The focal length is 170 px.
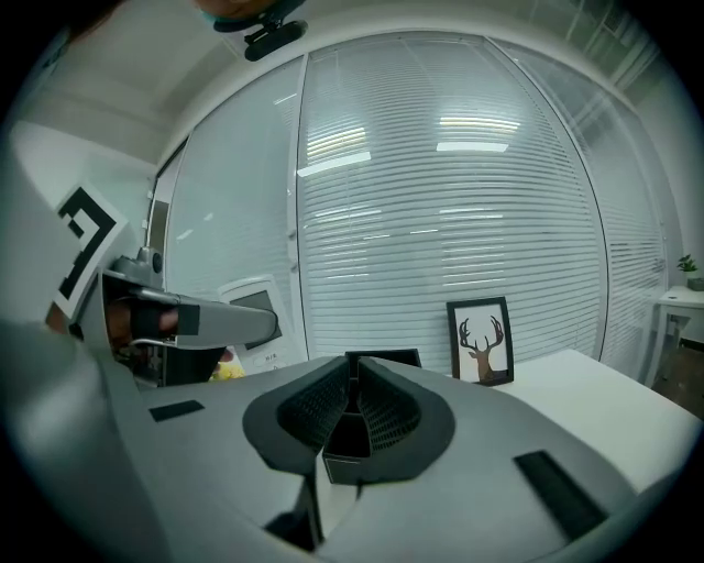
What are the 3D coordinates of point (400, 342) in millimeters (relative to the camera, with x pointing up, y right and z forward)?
(-174, 129, 423)

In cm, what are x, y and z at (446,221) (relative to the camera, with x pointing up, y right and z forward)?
(14.8, 24.2, 38.9)

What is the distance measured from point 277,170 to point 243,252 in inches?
12.72

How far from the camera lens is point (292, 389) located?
6.2 cm

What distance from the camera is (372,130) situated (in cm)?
43.0

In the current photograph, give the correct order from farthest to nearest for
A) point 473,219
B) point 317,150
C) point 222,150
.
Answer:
point 222,150
point 317,150
point 473,219

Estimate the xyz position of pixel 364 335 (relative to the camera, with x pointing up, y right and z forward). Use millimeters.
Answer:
(-162, 32, 449)

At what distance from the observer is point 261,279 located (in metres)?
0.135

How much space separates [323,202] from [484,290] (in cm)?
51.3

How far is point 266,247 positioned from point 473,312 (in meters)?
0.627

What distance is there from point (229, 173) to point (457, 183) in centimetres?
90.8

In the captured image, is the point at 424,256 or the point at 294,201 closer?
the point at 424,256

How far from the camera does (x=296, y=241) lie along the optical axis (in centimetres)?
47.5

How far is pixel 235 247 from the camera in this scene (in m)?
0.560

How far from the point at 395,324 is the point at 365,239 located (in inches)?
9.65

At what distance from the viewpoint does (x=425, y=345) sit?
0.404m

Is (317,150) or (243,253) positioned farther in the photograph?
(243,253)

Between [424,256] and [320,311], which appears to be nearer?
[424,256]

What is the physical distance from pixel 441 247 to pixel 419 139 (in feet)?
1.122

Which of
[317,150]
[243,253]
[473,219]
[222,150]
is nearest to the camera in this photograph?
[473,219]

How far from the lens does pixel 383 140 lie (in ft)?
1.386

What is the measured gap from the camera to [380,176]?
43.0 cm

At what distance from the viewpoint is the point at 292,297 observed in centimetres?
47.6
